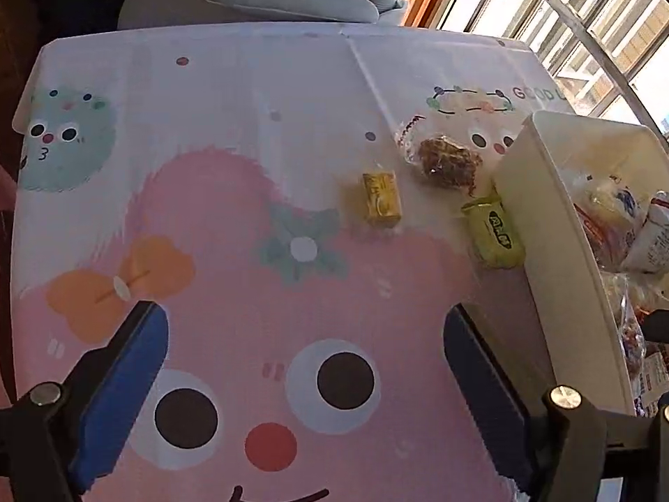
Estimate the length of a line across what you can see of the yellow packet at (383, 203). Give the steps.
True span ≈ 4.5 cm
Edges: (378, 171), (387, 224)
Span in the image = sqrt((387 - 378)^2 + (224 - 171)^2) = 54 px
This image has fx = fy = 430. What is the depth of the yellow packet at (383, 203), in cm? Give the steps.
Depth = focal length * true span / span in the image = 430 * 4.5 / 54 = 35.8 cm
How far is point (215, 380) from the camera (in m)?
0.263
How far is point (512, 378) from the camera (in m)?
0.077
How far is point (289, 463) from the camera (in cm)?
24.2
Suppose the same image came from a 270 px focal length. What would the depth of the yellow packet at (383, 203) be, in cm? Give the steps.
Depth = focal length * true span / span in the image = 270 * 4.5 / 54 = 22.5 cm
